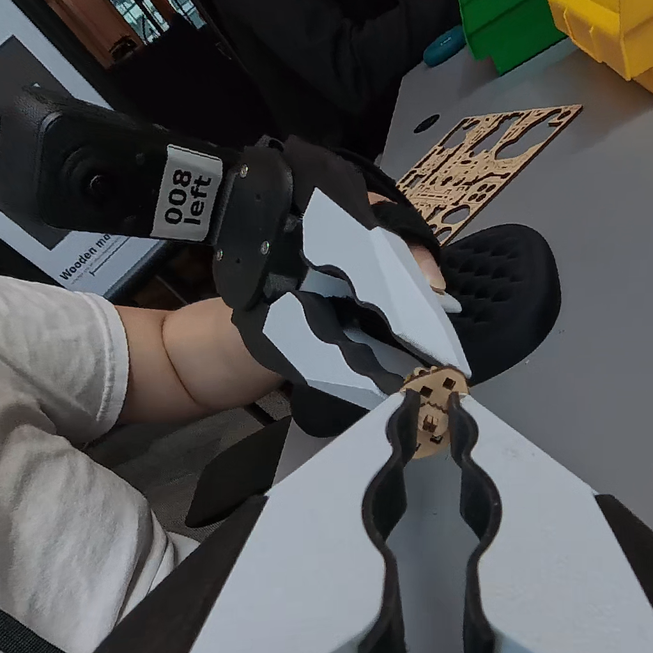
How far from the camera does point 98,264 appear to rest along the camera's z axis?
2.502ft

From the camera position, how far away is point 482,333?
10.41 inches

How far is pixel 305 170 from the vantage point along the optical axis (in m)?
0.23

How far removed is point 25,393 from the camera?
0.41 metres

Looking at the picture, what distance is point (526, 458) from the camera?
3.71 inches

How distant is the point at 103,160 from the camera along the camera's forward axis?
0.23 m

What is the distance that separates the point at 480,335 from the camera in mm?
264

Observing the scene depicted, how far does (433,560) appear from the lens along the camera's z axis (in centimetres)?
20.0
